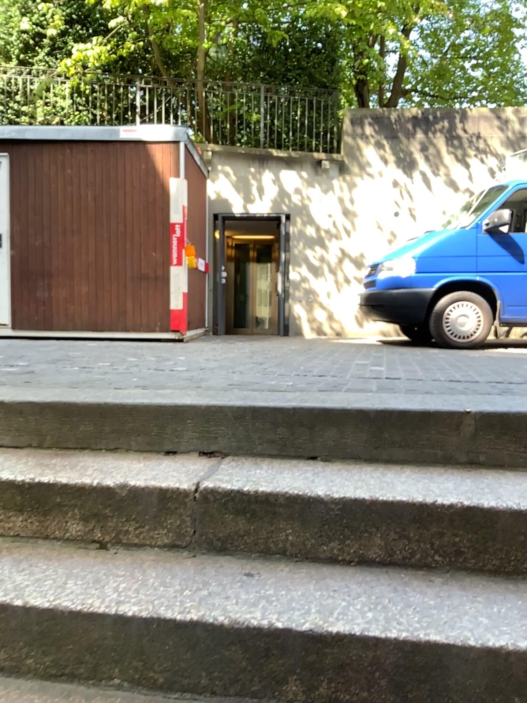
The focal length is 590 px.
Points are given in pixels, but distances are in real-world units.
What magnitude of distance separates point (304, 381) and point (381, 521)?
92 centimetres

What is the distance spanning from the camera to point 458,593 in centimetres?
125

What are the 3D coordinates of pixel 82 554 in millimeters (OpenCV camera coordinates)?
(-449, 506, 1456)

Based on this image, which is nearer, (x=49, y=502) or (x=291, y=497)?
(x=291, y=497)

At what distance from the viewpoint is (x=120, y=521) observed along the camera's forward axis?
1.51 m

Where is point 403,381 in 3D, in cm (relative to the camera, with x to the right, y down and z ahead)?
(51, 12, 216)

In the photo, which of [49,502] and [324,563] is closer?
[324,563]

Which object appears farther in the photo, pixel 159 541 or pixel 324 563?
pixel 159 541

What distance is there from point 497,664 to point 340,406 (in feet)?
2.59

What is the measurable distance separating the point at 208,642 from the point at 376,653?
32 centimetres

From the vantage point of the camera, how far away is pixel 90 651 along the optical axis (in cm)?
121

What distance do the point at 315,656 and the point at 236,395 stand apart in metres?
0.95

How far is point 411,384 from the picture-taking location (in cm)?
210

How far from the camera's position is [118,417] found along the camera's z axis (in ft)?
5.99

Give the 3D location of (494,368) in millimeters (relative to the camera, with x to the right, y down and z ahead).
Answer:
(938, 76, 2414)

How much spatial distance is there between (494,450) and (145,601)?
3.24 feet

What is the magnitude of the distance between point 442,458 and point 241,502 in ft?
1.93

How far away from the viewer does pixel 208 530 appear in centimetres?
148

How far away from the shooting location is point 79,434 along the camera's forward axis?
183cm

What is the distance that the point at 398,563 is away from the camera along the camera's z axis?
1.39 metres

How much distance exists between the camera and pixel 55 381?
7.50ft
